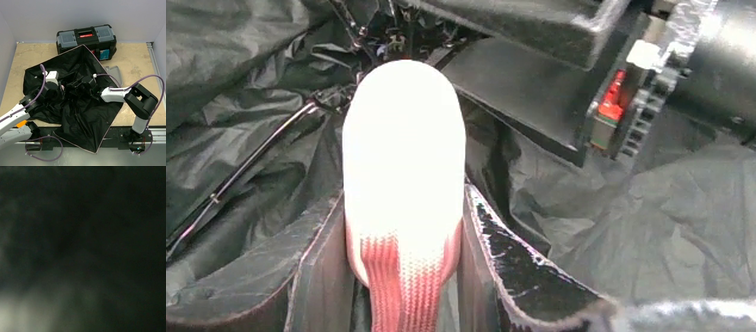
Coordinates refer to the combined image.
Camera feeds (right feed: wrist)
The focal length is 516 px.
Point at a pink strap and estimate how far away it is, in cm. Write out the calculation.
Location: (405, 314)
Endpoints: (345, 213), (463, 213)
Apparent span = 463 - 345 = 118 px
Real span ~ 2.6 cm
Distance from the camera = focal length * real span / apparent span = 516 * 2.6 / 118 = 11.4 cm
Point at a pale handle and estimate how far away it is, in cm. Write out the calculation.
Location: (402, 141)
Endpoints: (345, 212), (462, 212)
Apparent span = 462 - 345 = 117 px
Real span ~ 2.6 cm
Distance from the camera = focal length * real span / apparent span = 516 * 2.6 / 117 = 11.5 cm
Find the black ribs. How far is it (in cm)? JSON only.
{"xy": [215, 198], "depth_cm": 27.4}
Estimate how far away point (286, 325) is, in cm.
6.3
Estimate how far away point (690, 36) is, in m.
0.158
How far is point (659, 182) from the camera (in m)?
0.354
